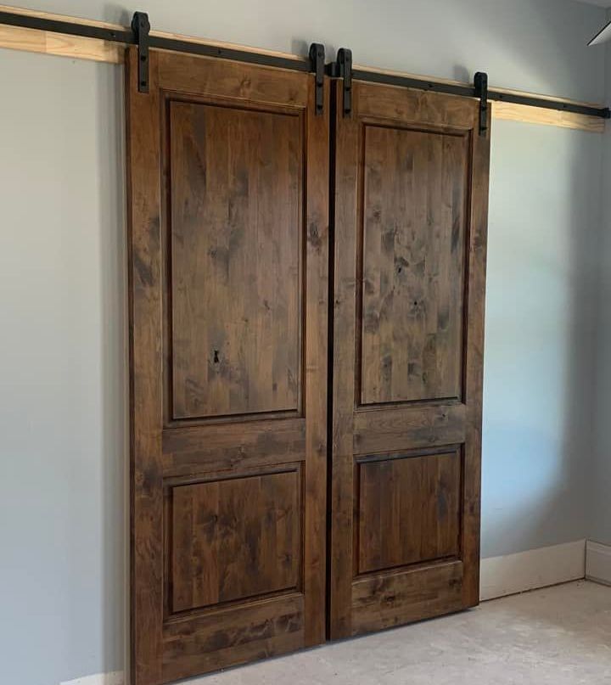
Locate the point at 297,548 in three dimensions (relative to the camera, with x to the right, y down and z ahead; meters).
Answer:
(-0.03, 0.82, 3.11)

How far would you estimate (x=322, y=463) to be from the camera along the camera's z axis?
3.13 meters

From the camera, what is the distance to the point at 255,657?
119 inches

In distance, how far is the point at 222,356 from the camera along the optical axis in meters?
2.91

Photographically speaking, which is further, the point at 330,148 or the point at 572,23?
the point at 572,23

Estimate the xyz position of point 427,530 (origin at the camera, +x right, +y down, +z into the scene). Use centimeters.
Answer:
(53, 82, 343)

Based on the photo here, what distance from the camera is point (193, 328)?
9.34ft

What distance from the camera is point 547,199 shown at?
375 centimetres

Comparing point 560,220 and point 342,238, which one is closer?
point 342,238

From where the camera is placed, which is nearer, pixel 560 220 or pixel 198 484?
pixel 198 484

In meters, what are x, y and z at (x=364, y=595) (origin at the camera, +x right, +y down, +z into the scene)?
(0.25, 1.05, 3.26)

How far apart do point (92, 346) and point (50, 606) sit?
897 millimetres

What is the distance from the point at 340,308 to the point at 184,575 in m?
1.18

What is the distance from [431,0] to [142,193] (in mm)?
1561

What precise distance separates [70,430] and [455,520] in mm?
1750

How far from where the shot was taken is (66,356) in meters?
2.67

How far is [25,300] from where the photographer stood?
8.50 ft

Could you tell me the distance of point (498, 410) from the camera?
3.67 meters

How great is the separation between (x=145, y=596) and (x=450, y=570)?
1.40m

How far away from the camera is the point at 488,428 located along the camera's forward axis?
143 inches

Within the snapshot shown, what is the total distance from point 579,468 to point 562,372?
52cm
